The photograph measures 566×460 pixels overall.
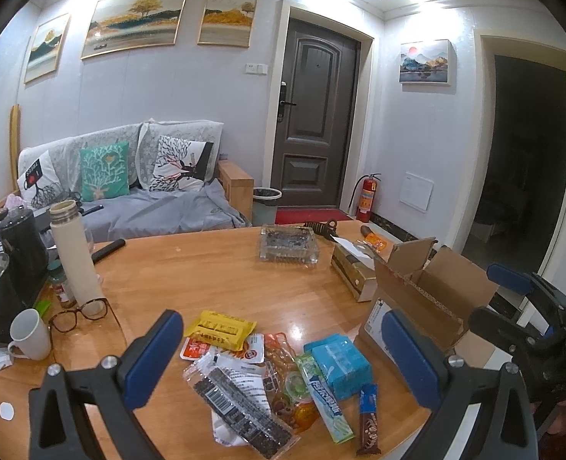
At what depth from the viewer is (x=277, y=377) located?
11.37 inches

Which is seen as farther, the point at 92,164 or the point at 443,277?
the point at 92,164

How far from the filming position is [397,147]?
6.499ft

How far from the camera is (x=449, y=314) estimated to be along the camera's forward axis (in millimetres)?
197

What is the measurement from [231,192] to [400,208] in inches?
63.91

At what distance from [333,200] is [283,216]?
739mm

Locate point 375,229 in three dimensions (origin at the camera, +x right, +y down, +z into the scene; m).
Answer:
(0.928, -0.015, 2.233)

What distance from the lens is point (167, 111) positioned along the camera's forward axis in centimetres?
145.5

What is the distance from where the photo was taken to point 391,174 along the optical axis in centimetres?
209.8

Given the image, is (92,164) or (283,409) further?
(92,164)

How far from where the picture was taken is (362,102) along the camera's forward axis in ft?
6.963

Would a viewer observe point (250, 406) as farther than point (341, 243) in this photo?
No

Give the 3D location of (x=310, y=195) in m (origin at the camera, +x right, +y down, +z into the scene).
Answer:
(0.300, -0.378, 2.516)

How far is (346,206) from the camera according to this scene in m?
2.556

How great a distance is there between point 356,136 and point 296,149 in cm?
67.3

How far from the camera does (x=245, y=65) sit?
1.523 meters

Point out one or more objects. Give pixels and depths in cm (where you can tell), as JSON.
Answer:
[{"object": "cardboard box", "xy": [433, 290]}, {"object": "wooden table", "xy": [214, 274], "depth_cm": 52.4}, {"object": "sofa", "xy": [161, 209], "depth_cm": 116.0}]

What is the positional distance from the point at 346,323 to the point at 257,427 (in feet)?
0.934
